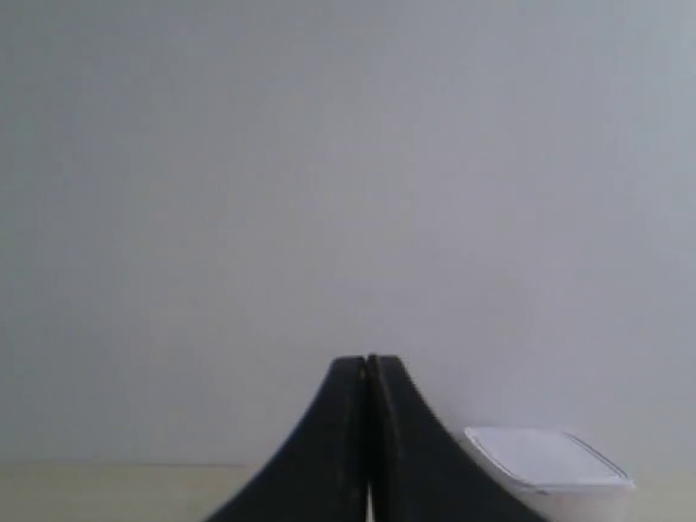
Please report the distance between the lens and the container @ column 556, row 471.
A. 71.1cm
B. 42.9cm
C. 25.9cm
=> A
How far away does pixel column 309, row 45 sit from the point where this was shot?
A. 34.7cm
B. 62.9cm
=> B
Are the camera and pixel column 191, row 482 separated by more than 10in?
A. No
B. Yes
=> B
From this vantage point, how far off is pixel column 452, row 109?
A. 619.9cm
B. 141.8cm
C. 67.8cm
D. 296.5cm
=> C
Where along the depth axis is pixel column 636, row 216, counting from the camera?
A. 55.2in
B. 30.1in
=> B
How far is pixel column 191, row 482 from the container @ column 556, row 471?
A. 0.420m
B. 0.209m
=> A
